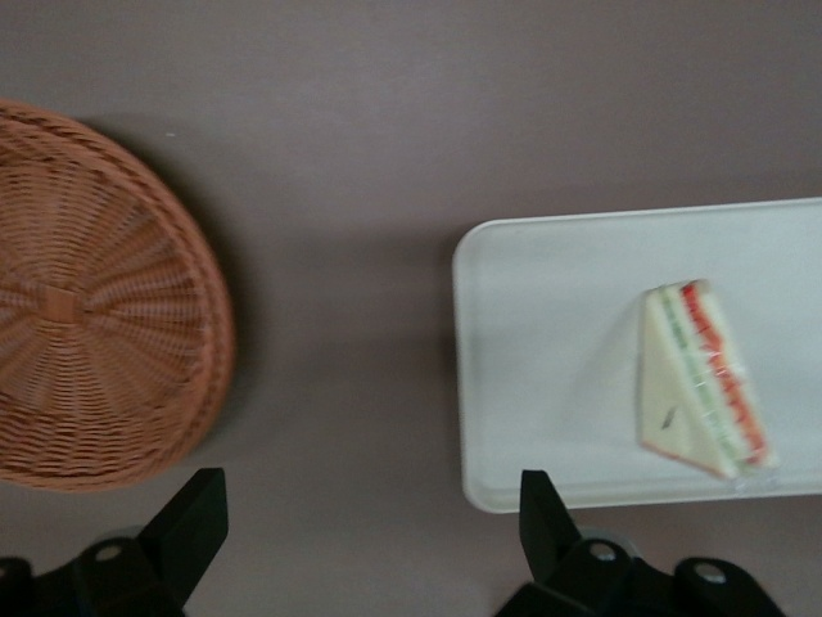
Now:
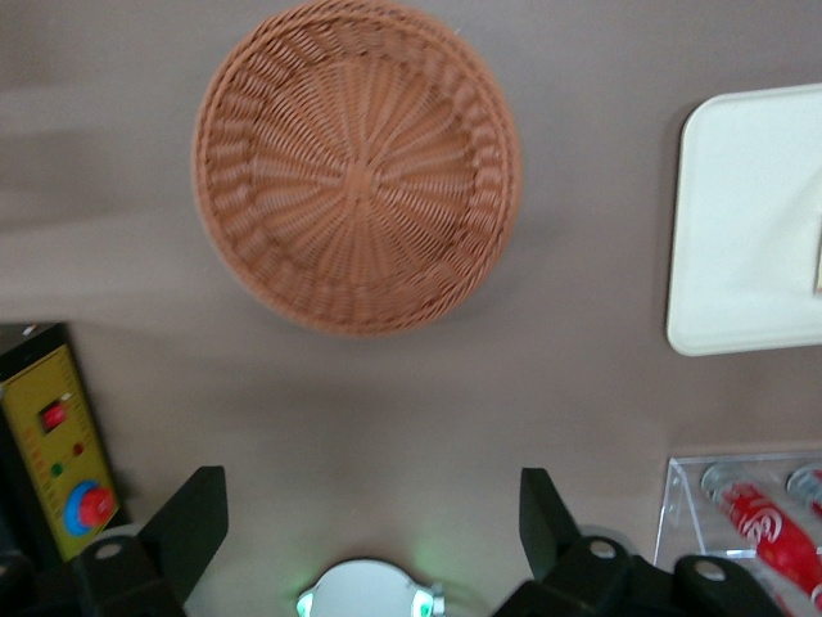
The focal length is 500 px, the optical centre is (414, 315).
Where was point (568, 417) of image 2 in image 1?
[363, 573]
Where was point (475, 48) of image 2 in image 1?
[192, 155]
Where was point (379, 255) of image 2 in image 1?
[102, 389]
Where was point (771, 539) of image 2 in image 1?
out of view
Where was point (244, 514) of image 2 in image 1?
out of view
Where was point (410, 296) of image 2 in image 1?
[133, 443]
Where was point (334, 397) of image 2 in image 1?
[80, 543]
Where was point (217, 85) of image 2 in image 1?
out of view
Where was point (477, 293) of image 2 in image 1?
[233, 433]
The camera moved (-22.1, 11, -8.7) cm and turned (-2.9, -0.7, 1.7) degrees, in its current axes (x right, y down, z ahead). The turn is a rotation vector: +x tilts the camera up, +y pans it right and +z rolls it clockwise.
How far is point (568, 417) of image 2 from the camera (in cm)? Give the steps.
Match in image 1: (363, 573)
Lens distortion: small
Corrected for the turn = (363, 573) rotated by (2.9, 0.7, -1.7) degrees = (377, 543)
Parallax in x = 377 - 568 = -191 px
Pixels from centre = 377 - 414 = -37 px
Depth = (focal length × move right - pixels from centre × move ahead) / parallax = (500 × (-22.1) - (-37) × (-8.7)) / (-191) = (-11050 - 321.9) / (-191) = -11371.9 / (-191) = 59.5 cm
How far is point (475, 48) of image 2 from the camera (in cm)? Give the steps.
Match in image 1: (192, 155)
Lens distortion: small
Corrected for the turn = (192, 155) rotated by (2.9, 0.7, -1.7) degrees = (190, 134)
Parallax in x = 190 - 475 = -285 px
Pixels from centre = 190 - 414 = -224 px
Depth = (focal length × move right - pixels from centre × move ahead) / parallax = (500 × (-22.1) - (-224) × (-8.7)) / (-285) = (-11050 - 1948.8) / (-285) = -12998.8 / (-285) = 45.6 cm
